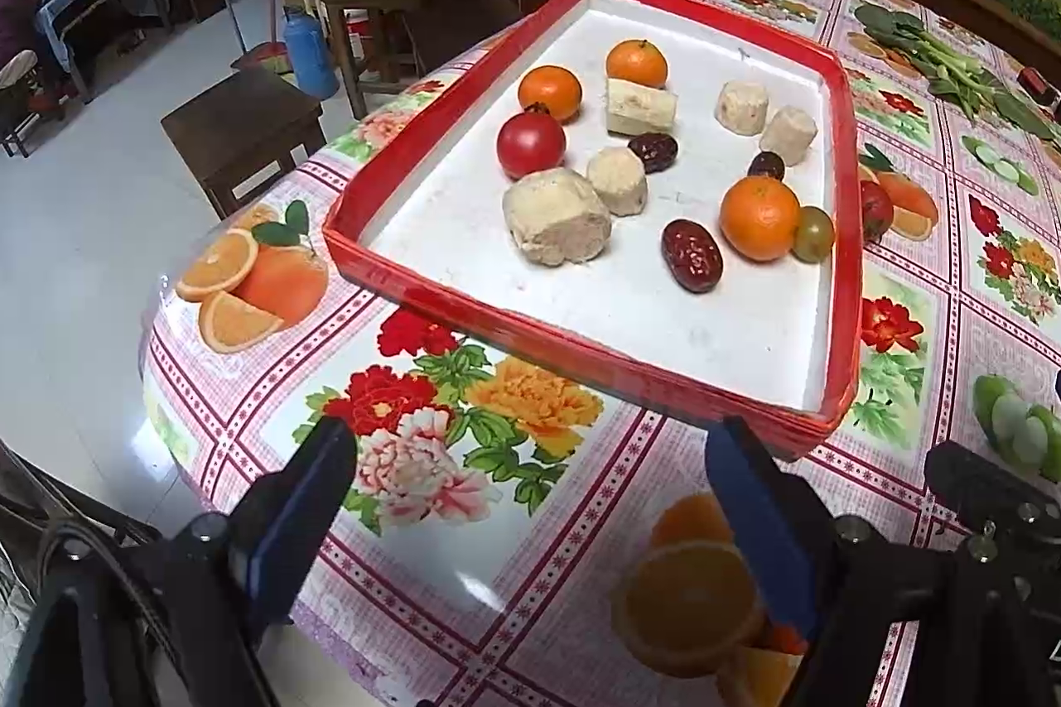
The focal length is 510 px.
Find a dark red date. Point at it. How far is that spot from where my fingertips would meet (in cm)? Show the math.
Where the fingertips would meet: pixel (528, 416), depth ~ 13.1 cm
Dark red date: pixel (689, 249), depth ~ 19.2 cm
Forward = object depth - fingertip depth = 19.2 - 13.1 = 6.1 cm
Right of the fingertips ~ 6.3 cm
Down from the fingertips ~ -4.8 cm
Straight-line distance = sqrt(forward**2 + right**2 + down**2) = sqrt(6.1**2 + 6.3**2 + (-4.8)**2) = 10.0 cm
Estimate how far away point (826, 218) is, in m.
0.203
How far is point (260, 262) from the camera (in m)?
0.213
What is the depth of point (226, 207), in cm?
78.7
